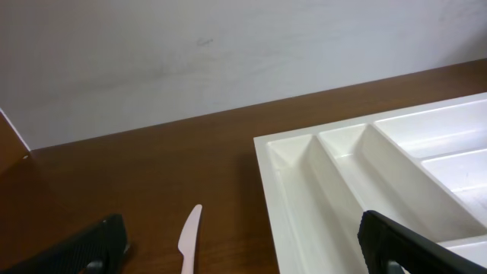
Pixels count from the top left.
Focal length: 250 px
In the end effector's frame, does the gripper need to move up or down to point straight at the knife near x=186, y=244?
Move the gripper down.
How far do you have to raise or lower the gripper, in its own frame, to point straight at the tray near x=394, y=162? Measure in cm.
It's 9.4 centimetres down.
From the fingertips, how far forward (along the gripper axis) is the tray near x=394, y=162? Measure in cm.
The tray near x=394, y=162: 19.6 centimetres.
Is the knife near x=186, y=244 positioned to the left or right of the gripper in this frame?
Left!
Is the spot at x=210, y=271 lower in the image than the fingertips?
Yes.
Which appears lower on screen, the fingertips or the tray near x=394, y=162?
In the picture, the fingertips appear lower than the tray near x=394, y=162.
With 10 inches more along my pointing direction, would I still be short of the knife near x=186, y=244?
No
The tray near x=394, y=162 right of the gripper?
Yes
